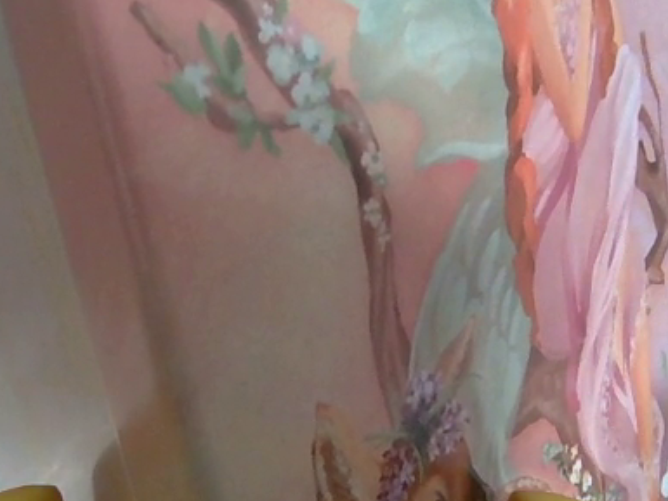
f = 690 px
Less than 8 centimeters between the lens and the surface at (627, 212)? no
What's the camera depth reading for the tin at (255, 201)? In this image, the depth of the tin at (255, 201) is roughly 6.6 centimeters.
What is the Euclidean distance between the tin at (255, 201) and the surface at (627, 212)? distance from the tin at (255, 201) to the surface at (627, 212) is roughly 7.4 centimeters
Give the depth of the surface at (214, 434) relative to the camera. Measured from the camera, the surface at (214, 434) is 6.5 centimeters away.
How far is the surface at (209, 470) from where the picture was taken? From the lens, the surface at (209, 470) is about 6.6 centimeters away.
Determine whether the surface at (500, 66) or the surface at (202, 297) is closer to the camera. Measured from the camera, the closer of the surface at (500, 66) and the surface at (202, 297) is the surface at (202, 297).
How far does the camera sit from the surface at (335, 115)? The z-distance from the camera to the surface at (335, 115) is 7.1 centimeters.
